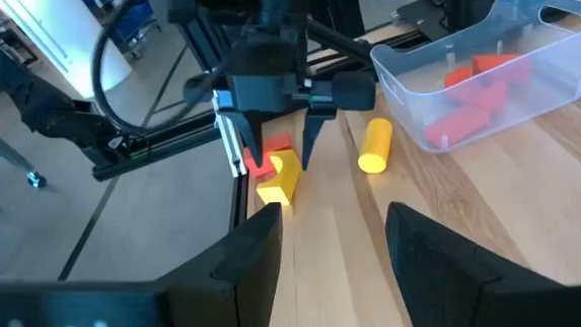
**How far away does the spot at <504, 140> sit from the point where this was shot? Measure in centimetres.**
31.9

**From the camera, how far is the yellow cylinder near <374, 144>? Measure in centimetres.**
35.1

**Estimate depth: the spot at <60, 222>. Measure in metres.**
2.174

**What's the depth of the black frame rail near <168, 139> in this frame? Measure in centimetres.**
55.0

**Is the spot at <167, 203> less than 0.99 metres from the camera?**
no

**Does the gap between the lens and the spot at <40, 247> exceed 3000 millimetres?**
no

